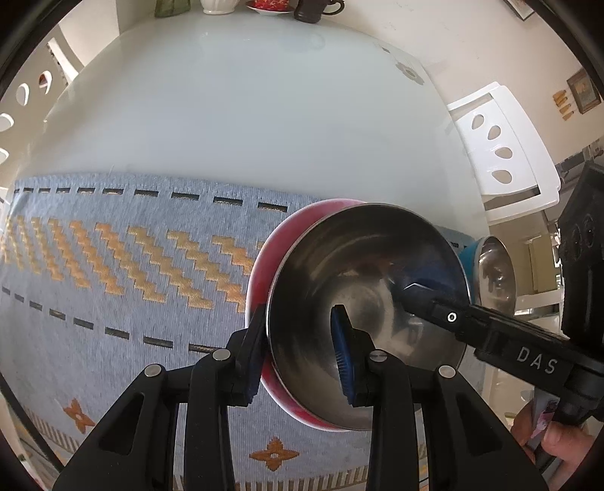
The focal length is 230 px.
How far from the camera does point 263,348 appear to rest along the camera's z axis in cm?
9.2

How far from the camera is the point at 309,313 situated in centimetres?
12.3

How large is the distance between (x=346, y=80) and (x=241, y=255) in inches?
12.41

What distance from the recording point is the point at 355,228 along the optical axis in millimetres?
119

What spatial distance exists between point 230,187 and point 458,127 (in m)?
0.580

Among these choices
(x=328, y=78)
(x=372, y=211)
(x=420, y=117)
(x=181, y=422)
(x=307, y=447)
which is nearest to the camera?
(x=372, y=211)

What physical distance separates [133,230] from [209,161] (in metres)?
0.092

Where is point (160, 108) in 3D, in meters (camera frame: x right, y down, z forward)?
(-0.155, -0.162, 0.189)

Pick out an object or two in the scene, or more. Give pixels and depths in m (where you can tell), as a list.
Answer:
- white glass table (264,113)
- dark mug (313,11)
- pink bowl (264,260): 0.123 m

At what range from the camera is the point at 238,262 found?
6.99 inches

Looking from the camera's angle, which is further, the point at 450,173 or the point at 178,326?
the point at 450,173

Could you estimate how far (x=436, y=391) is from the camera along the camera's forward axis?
0.057m

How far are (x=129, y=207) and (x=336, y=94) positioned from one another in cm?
28.9

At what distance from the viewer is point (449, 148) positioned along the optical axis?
0.324 meters

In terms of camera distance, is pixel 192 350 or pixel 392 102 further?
pixel 392 102

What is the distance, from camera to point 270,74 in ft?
0.799

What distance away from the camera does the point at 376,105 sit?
0.937ft

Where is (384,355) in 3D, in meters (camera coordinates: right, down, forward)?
(0.031, 0.037, 0.074)
